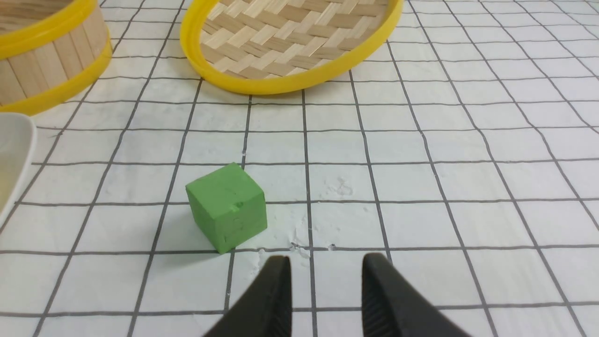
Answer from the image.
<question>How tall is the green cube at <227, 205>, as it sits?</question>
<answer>Approx. 3.7 cm</answer>
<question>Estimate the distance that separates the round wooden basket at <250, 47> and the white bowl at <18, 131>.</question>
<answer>Approx. 22.0 cm</answer>
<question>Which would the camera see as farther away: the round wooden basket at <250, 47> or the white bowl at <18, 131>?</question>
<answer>The round wooden basket</answer>
